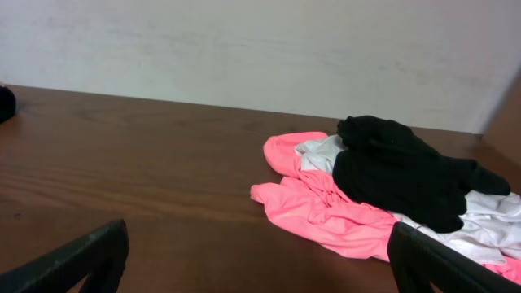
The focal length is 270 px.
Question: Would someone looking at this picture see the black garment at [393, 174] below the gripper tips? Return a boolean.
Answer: false

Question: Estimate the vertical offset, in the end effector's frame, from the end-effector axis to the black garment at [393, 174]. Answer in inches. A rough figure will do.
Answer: 4 in down

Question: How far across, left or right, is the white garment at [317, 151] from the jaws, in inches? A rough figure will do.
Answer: 4 in right

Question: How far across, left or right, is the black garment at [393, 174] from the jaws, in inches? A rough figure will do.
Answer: 6 in right

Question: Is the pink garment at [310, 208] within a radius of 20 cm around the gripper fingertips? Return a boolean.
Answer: false

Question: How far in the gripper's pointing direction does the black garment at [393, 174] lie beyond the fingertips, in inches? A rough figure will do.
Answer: 8 in

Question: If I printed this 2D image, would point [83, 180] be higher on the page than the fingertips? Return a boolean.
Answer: true

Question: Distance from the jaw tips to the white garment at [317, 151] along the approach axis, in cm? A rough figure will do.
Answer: 30 cm

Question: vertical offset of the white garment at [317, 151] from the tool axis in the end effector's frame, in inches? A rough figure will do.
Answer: 4 in down

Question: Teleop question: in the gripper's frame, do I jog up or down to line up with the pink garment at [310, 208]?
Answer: down

